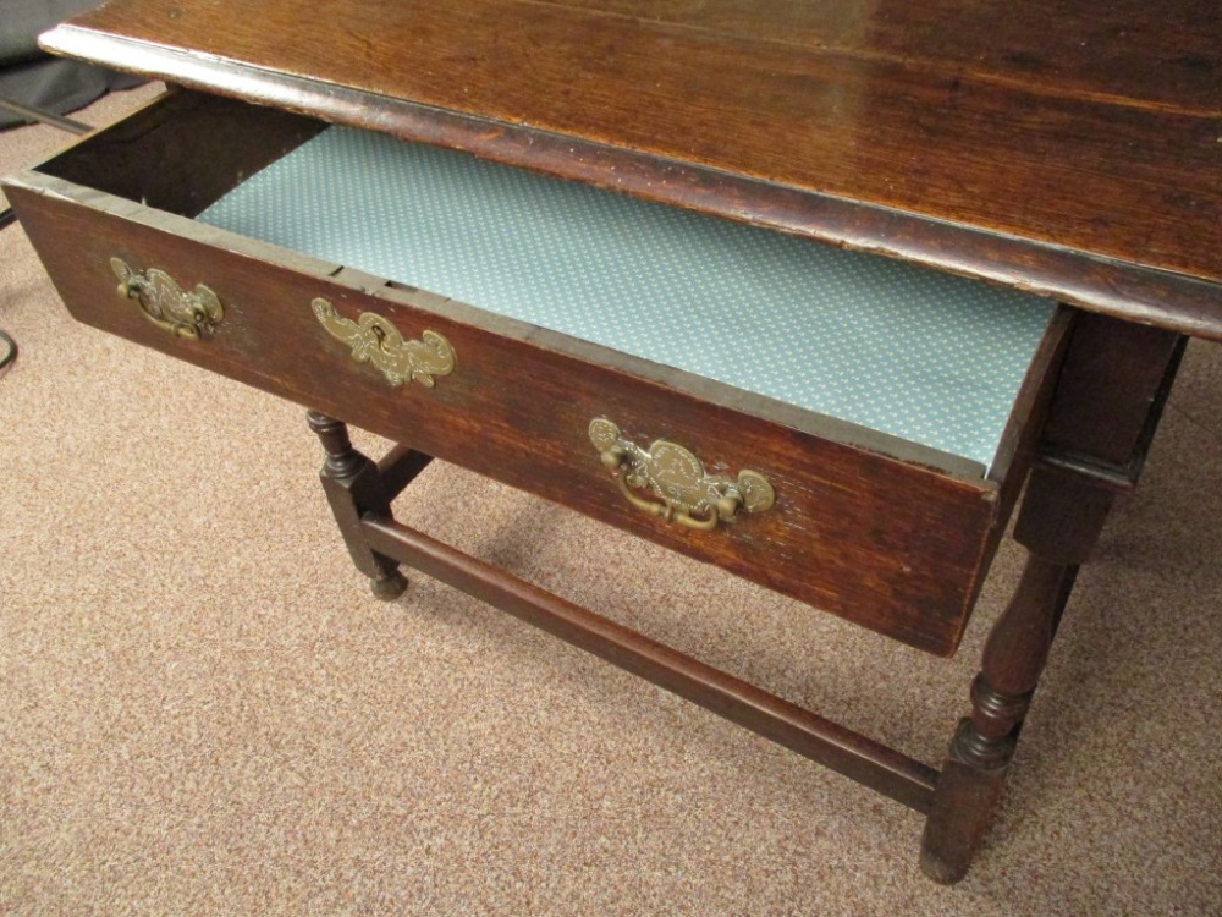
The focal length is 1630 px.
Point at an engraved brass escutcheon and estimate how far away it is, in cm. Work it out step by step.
Position in the image: (677, 481)
Edges: (592, 441), (770, 508)
Size in the image = √((770 − 592)² + (508 − 441)²) = 190 px
Actual size ≈ 11.6 cm
Depth = focal length × actual size ÷ size in the image = 1630 × 11.6 ÷ 190 = 99.5 cm
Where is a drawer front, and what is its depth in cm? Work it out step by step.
Position in the image: (538, 416)
Edges: (10, 196), (978, 577)
Size in the image = √((978 − 10)² + (577 − 196)²) = 1040 px
Actual size ≈ 65.2 cm
Depth = focal length × actual size ÷ size in the image = 1630 × 65.2 ÷ 1040 = 102.2 cm
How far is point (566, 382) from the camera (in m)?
0.994
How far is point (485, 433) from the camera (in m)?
1.070
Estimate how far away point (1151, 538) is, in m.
1.537
